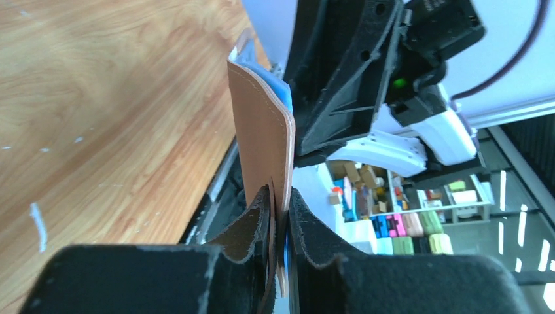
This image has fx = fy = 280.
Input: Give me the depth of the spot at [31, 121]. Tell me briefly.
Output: Somewhere near 19.8 centimetres.
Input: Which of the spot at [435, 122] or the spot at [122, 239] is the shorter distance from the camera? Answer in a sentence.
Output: That would be the spot at [122, 239].
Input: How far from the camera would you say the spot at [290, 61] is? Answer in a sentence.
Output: I'd say 21.8 centimetres.
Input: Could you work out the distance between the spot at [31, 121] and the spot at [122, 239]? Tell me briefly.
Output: Estimated: 11.2 centimetres.
